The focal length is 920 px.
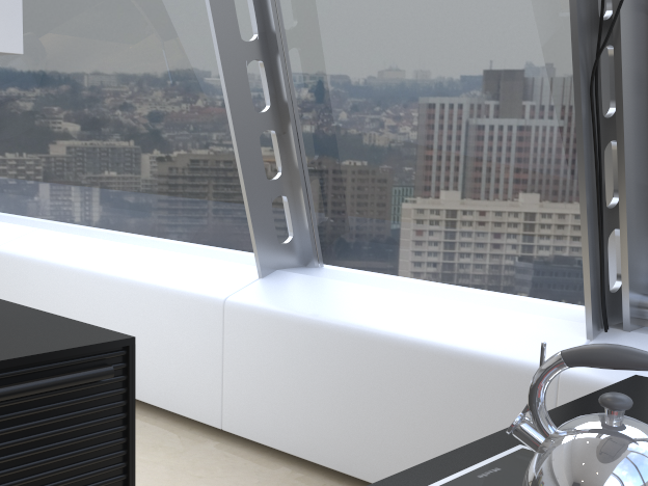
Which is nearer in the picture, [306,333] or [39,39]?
[306,333]

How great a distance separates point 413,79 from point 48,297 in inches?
93.6

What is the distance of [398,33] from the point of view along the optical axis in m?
3.49

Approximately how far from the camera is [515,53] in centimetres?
320

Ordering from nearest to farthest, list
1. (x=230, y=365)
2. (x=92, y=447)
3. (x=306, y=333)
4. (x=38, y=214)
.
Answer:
(x=92, y=447) → (x=306, y=333) → (x=230, y=365) → (x=38, y=214)

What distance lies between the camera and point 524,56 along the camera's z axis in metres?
3.18

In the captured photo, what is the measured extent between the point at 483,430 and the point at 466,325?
0.39 m

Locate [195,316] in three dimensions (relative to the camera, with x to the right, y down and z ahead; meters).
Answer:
(-0.56, 0.32, 4.01)

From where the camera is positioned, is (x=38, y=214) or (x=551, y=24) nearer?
(x=551, y=24)

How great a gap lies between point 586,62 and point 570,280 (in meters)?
0.91

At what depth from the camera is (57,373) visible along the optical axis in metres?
2.01

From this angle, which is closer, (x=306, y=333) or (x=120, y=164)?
(x=306, y=333)

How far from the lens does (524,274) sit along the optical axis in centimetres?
349

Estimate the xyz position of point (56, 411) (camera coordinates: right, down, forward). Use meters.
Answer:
(-0.60, 0.38, 2.02)

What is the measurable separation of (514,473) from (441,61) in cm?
228

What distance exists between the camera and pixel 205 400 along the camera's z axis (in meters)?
4.01

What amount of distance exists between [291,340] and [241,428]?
1.68ft

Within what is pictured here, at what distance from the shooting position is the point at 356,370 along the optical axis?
11.2 ft

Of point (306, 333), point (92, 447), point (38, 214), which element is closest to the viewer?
point (92, 447)

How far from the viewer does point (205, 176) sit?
452cm

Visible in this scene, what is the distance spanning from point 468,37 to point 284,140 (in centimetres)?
104

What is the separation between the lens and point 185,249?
4654 mm

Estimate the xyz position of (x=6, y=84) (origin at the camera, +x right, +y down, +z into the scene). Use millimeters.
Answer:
(-1875, -935, 5434)
